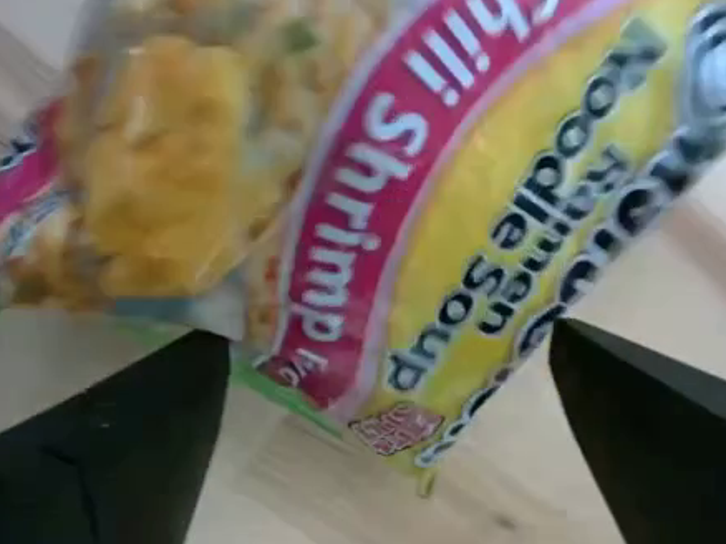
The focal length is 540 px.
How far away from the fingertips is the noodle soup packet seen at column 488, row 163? Distance is 0.048 metres.
